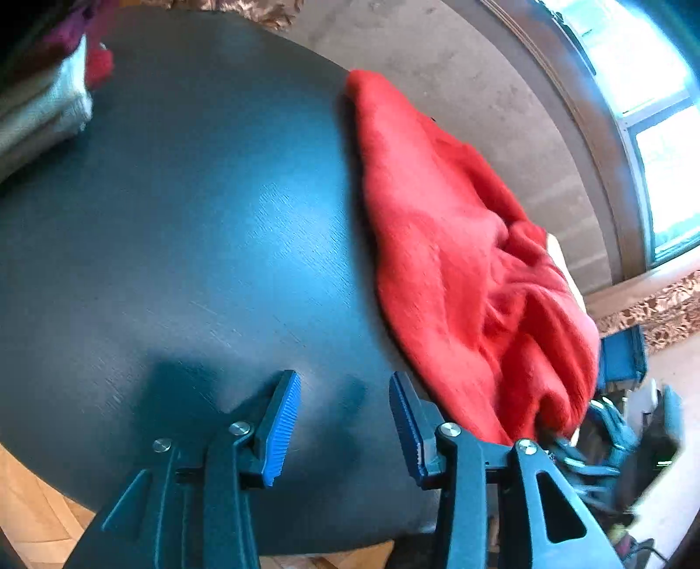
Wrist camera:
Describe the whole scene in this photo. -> A robotic gripper with two open jaws with blue inner pads hovers over a dark, smooth surface. A crumpled red cloth lies along the right side of the surface, and folded fabrics are stacked at the top left. A bright window, patterned fabric and another blurry dark device appear on the right, with wooden flooring visible at the bottom left.
For my depth test, please say which of the crumpled red knit sweater located at (459, 263) and pixel (425, 429) is the farther object. -> Probably the crumpled red knit sweater located at (459, 263).
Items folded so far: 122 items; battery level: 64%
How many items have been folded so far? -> 122 items have been folded so far.
hey which is further back, pixel (537, 166) or pixel (282, 455) -> Pixel (537, 166) sits farther back.
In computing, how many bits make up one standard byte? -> Eight bits
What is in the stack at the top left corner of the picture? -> Folded cloth items
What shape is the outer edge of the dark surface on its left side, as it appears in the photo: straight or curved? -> Curved
